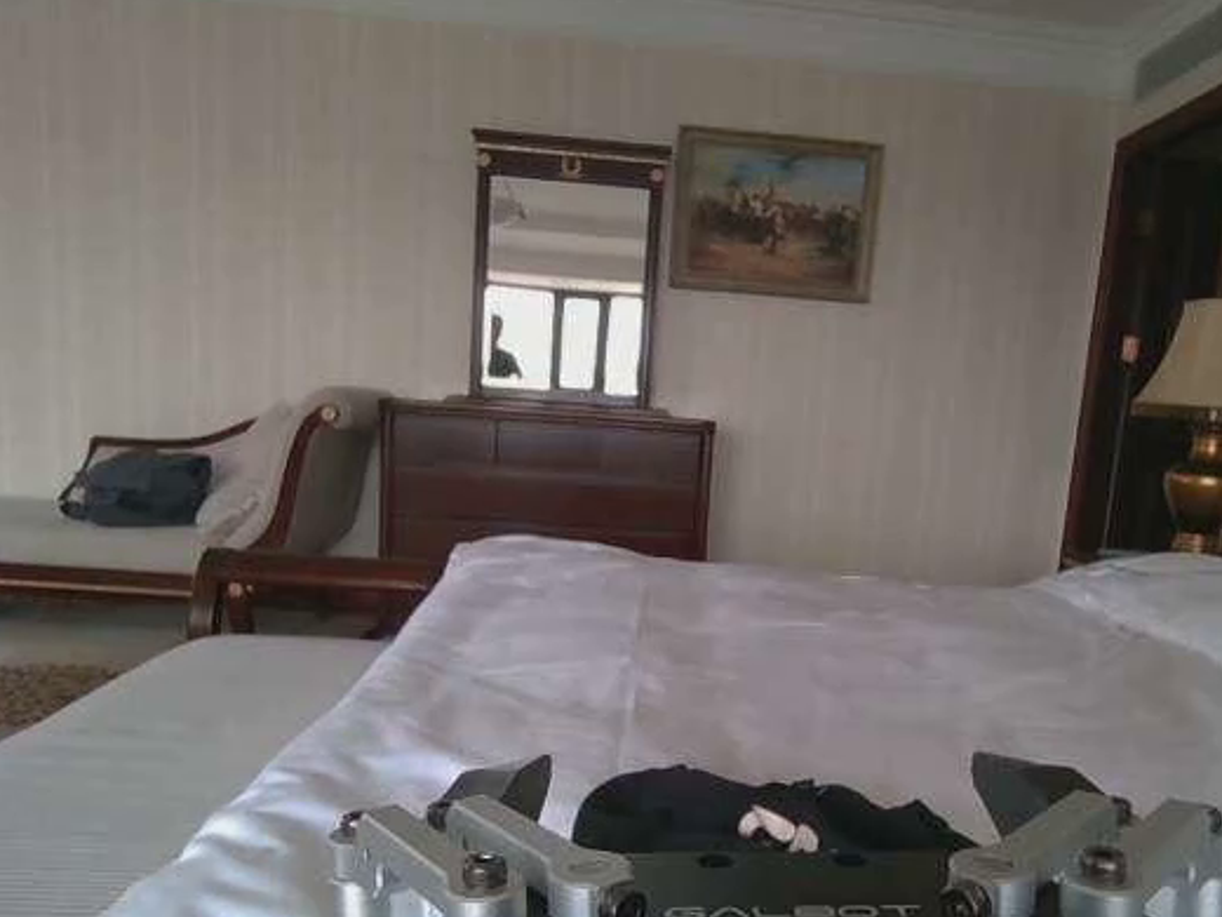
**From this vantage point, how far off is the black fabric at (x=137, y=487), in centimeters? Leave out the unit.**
308.5

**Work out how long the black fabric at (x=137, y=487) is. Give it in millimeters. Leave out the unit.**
499

